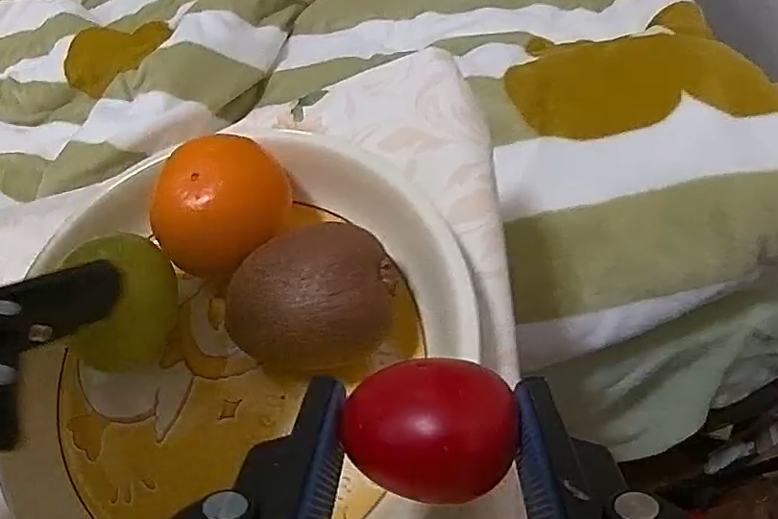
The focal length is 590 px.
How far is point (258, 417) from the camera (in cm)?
20.9
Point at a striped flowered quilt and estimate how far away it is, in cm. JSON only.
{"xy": [661, 174], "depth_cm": 38.3}
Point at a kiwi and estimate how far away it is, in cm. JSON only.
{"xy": [308, 304], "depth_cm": 18.9}
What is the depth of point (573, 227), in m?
0.397
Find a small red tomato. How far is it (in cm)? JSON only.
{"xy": [431, 430], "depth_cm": 10.2}
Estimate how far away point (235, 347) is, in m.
0.226
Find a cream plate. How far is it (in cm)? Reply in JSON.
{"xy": [133, 421], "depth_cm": 21.2}
